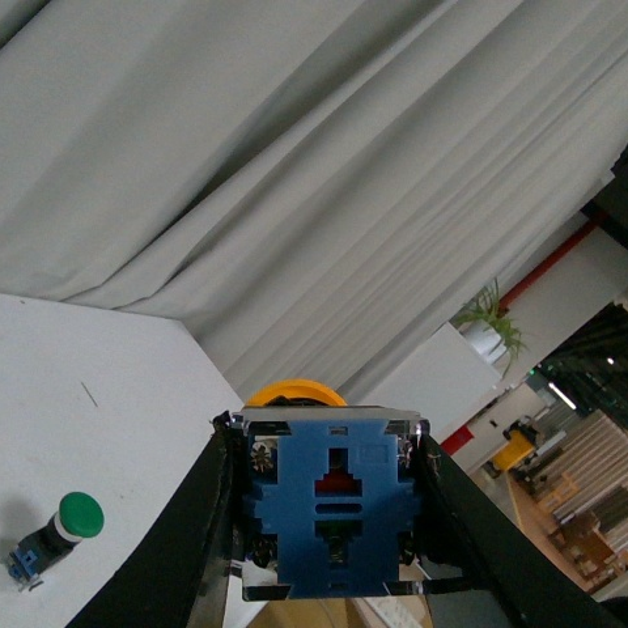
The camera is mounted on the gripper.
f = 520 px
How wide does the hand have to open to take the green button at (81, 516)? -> Approximately 32 mm
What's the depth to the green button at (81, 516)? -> Approximately 383 mm
